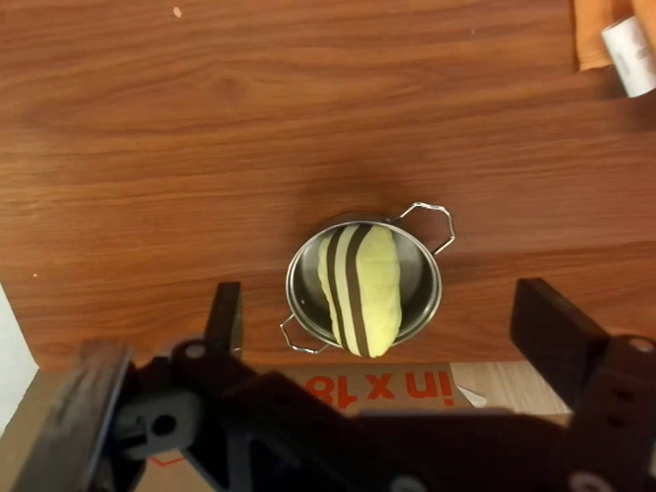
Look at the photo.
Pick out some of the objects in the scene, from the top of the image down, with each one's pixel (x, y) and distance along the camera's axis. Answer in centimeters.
- yellow striped plush toy: [359, 265], 29.5 cm
- silver metal pot: [421, 288], 33.0 cm

